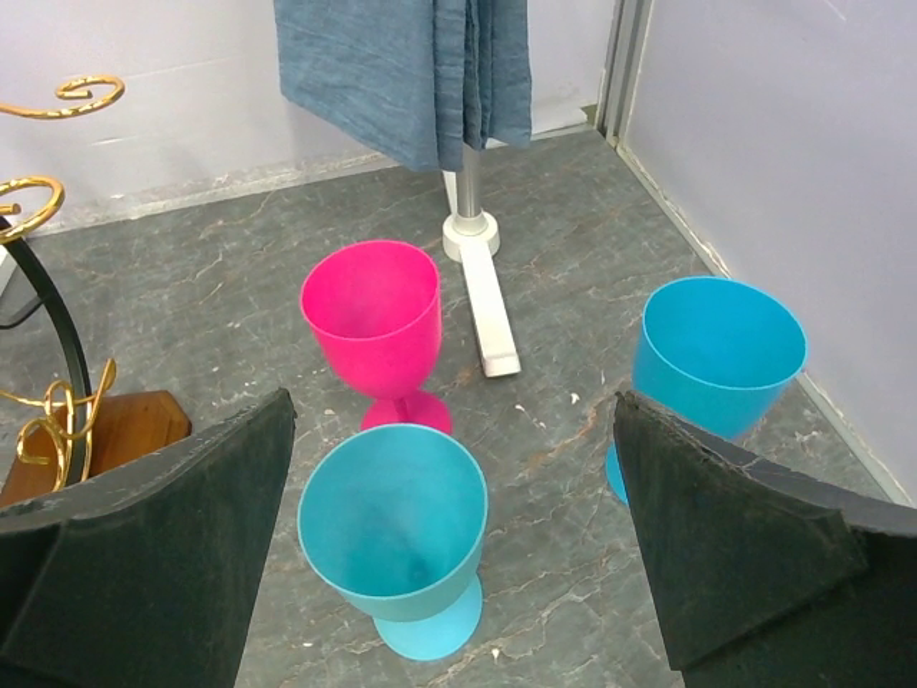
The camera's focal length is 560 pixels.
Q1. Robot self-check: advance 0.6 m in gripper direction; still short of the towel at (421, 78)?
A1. No.

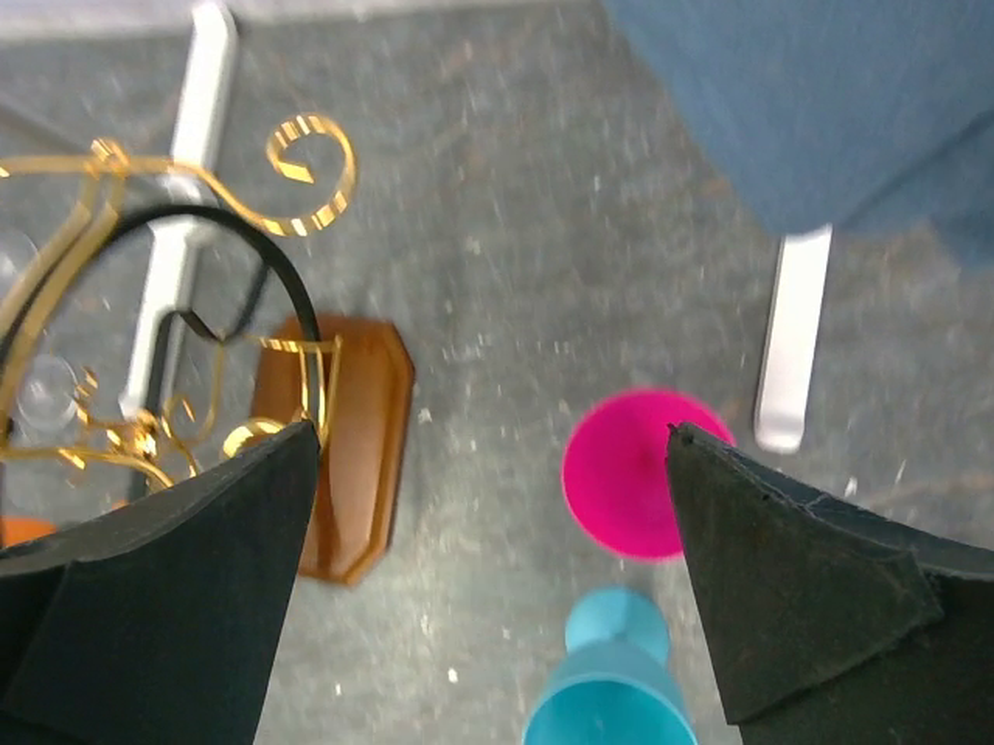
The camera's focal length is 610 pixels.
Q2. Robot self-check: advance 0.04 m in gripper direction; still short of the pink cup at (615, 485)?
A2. Yes.

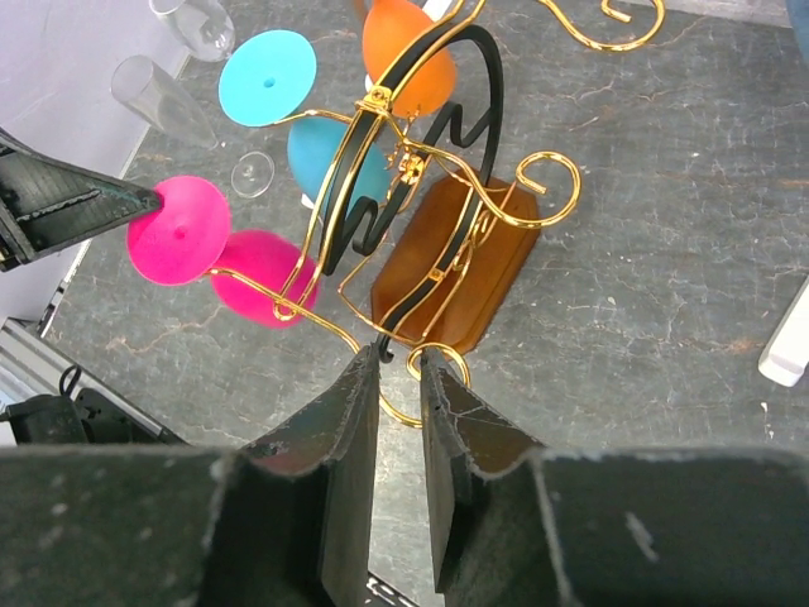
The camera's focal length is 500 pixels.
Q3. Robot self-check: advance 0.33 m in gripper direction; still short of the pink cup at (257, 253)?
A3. No.

